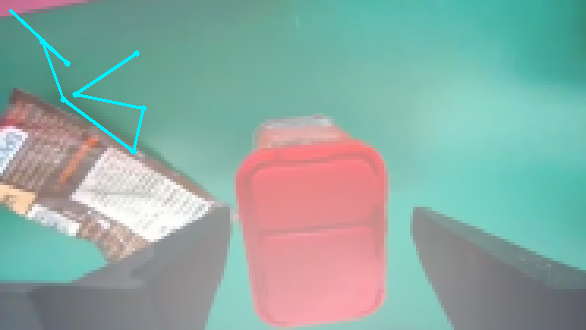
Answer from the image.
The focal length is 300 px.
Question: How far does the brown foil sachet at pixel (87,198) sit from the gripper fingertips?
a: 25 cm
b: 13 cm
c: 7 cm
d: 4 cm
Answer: b: 13 cm

